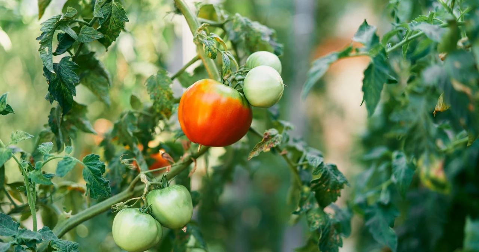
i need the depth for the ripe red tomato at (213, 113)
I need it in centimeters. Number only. 51.6
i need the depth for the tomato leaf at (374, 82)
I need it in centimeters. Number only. 51.3
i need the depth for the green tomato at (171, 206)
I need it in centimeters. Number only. 51.9
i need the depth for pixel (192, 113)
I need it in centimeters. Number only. 52.9
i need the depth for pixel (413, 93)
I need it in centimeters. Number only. 77.2
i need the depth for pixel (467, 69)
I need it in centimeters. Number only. 42.1
